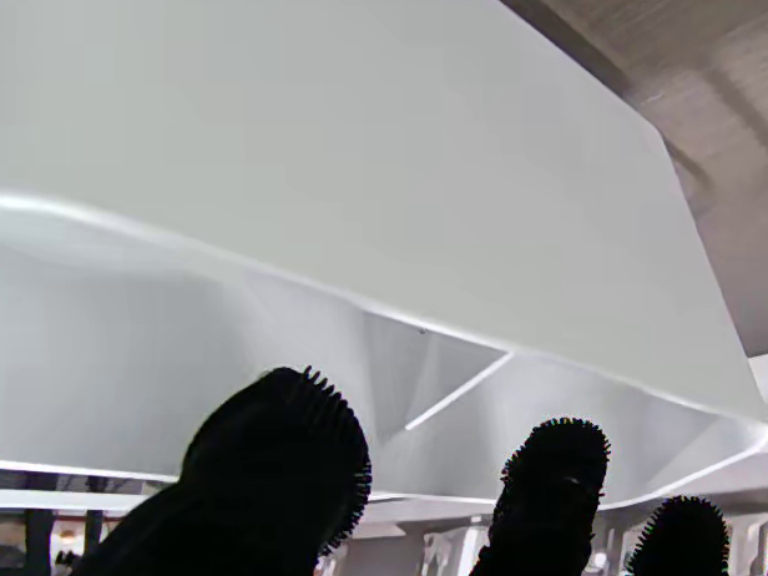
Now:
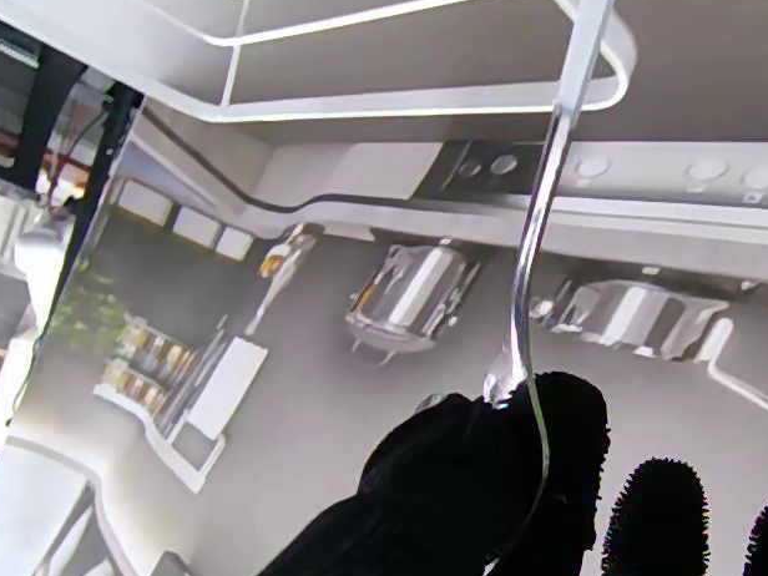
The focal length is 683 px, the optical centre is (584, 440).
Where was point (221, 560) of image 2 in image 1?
out of view
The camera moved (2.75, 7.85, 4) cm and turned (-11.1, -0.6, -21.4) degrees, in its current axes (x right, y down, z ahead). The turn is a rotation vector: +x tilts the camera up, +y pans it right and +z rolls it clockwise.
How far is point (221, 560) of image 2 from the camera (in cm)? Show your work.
Match in image 1: out of view, so can't triangulate
Depth ≈ 52.7 cm
